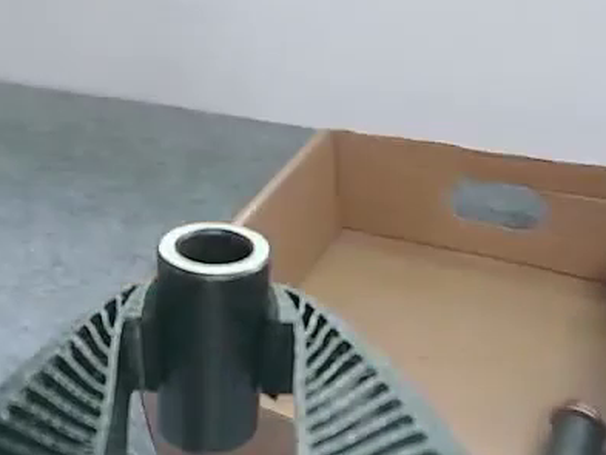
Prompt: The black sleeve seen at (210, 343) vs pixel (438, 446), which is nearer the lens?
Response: pixel (438, 446)

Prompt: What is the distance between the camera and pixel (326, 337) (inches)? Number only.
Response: 4.4

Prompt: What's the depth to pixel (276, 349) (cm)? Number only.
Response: 11.9

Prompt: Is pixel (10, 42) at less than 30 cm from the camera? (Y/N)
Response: N.

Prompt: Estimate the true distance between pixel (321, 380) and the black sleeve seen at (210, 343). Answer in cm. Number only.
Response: 2.3

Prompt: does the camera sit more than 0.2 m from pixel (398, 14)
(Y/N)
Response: Y.

